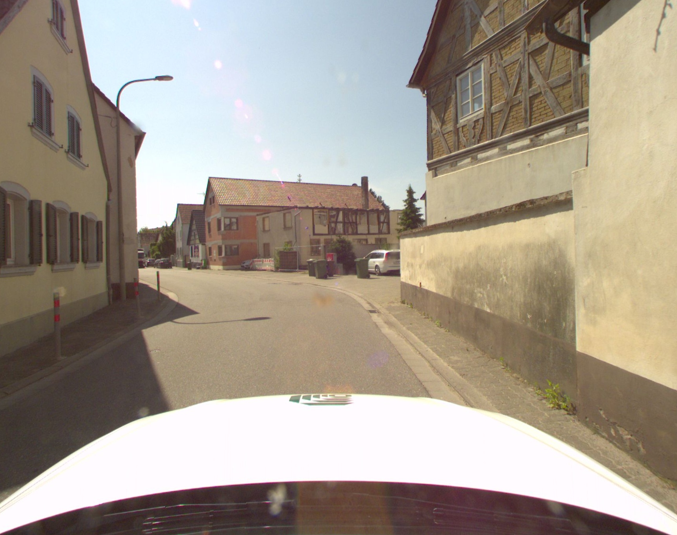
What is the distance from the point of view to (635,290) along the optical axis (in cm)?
265

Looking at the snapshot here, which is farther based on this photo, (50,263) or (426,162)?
(426,162)

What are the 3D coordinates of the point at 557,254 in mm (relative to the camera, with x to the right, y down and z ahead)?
(2044, -126, 3733)

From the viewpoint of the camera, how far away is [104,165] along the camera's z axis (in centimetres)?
1148

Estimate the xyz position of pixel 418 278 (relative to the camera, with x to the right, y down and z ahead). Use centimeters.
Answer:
(185, 25, 913)

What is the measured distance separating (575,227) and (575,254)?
0.70 feet

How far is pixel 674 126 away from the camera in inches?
90.1

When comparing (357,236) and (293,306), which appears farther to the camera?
(357,236)

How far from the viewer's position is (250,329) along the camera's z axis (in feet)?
24.6

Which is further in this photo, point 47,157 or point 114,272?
point 114,272

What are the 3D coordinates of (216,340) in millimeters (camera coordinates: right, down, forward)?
(-2159, 1260, 6646)

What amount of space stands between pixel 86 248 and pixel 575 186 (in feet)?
35.5

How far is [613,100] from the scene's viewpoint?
9.05 ft

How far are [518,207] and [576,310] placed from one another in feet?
4.83

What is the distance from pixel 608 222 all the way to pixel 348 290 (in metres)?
12.5

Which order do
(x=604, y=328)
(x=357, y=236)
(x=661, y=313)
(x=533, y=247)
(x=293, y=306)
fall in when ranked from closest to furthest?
(x=661, y=313) → (x=604, y=328) → (x=533, y=247) → (x=293, y=306) → (x=357, y=236)

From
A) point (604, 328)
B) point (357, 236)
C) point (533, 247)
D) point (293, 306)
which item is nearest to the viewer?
point (604, 328)

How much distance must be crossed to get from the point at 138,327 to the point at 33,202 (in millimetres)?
3150

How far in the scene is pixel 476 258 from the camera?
18.8 ft

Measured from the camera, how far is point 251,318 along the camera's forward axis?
8.76 meters

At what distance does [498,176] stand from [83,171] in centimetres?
1046

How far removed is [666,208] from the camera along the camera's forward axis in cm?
237

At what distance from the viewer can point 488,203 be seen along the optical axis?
363 inches
